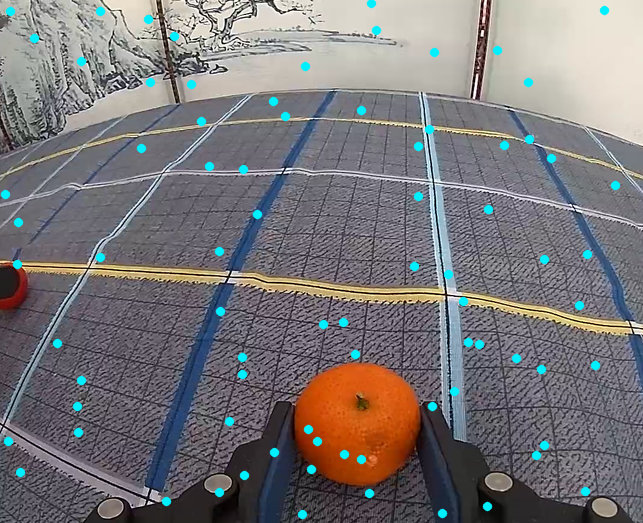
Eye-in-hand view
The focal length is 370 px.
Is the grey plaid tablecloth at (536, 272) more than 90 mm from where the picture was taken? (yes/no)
yes

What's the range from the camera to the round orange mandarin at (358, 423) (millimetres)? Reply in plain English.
Depth: 91 mm.

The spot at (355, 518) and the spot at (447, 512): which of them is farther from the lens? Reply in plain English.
The spot at (355, 518), it's more distant.

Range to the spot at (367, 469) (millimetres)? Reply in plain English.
Roughly 87 mm from the viewpoint.

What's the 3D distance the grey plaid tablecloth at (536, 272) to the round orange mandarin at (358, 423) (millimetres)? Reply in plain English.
Around 134 mm, point to point.

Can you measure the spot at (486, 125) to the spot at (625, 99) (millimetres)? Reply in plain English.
roughly 334 mm

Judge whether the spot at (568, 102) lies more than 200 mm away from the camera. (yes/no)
yes

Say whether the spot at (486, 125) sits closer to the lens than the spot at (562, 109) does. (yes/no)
yes

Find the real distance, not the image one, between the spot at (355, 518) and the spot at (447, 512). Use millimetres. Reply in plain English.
They're about 44 mm apart.

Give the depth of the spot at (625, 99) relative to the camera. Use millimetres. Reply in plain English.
The camera is 387 mm from the spot at (625, 99).

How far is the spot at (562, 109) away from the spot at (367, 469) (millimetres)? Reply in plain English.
approx 575 mm

